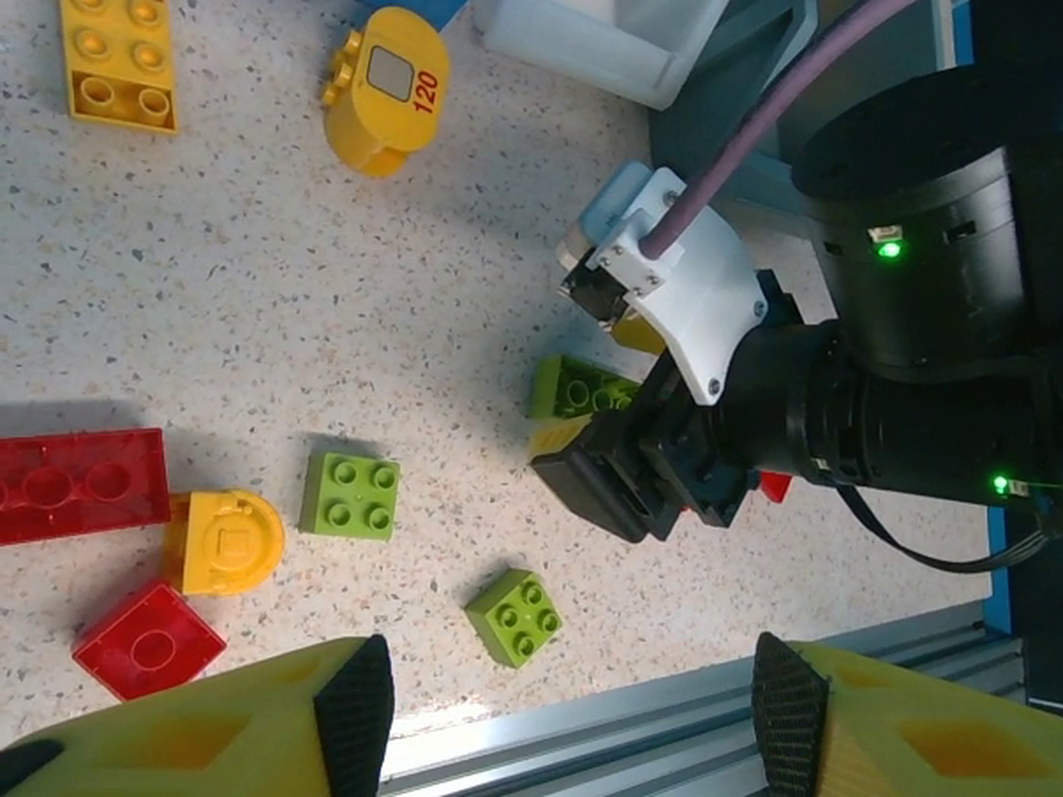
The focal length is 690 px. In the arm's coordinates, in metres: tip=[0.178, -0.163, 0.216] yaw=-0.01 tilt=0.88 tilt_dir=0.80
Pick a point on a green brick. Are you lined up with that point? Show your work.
Green brick: pixel (515, 618)
Spot straight below the gripper: (253, 576)
Offset right in the picture ≈ 0.117 m
Offset up in the picture ≈ -0.028 m
Picture right, in the arm's axes = (cos(yaw), sin(yaw)) = (cos(-0.01), sin(-0.01)) = (1.000, -0.010)
Picture up, in the arm's axes = (-sin(yaw), cos(yaw)) = (0.010, 1.000)
Move = offset right · picture right + offset up · picture up = 0.117 · (1.000, -0.010) + (-0.028) · (0.010, 1.000) = (0.117, -0.029) m
New position = tip + move = (0.178, -0.163) + (0.117, -0.029) = (0.295, -0.192) m
Length of the move = √(0.117² + (-0.029)²) = 0.121 m
Lined up (within 0.02 m)? 0.121 ≥ 0.02, so no
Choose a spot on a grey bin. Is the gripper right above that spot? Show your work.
Grey bin: pixel (758, 36)
Spot straight below the gripper: (253, 576)
Offset right in the picture ≈ 0.214 m
Offset up in the picture ≈ 0.258 m
Picture right, in the arm's axes = (cos(yaw), sin(yaw)) = (cos(-0.01), sin(-0.01)) = (1.000, -0.010)
Picture up, in the arm's axes = (-sin(yaw), cos(yaw)) = (0.010, 1.000)
Move = offset right · picture right + offset up · picture up = 0.214 · (1.000, -0.010) + 0.258 · (0.010, 1.000) = (0.217, 0.256) m
New position = tip + move = (0.178, -0.163) + (0.217, 0.256) = (0.395, 0.093) m
Length of the move = √(0.217² + 0.256²) = 0.336 m
Lined up (within 0.02 m)? 0.336 ≥ 0.02, so no
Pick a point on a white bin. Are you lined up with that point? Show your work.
White bin: pixel (631, 48)
Spot straight below the gripper: (253, 576)
Offset right in the picture ≈ 0.168 m
Offset up in the picture ≈ 0.256 m
Picture right, in the arm's axes = (cos(yaw), sin(yaw)) = (cos(-0.01), sin(-0.01)) = (1.000, -0.010)
Picture up, in the arm's axes = (-sin(yaw), cos(yaw)) = (0.010, 1.000)
Move = offset right · picture right + offset up · picture up = 0.168 · (1.000, -0.010) + 0.256 · (0.010, 1.000) = (0.171, 0.254) m
New position = tip + move = (0.178, -0.163) + (0.171, 0.254) = (0.349, 0.091) m
Length of the move = √(0.171² + 0.254²) = 0.306 m
Lined up (within 0.02 m)? 0.306 ≥ 0.02, so no
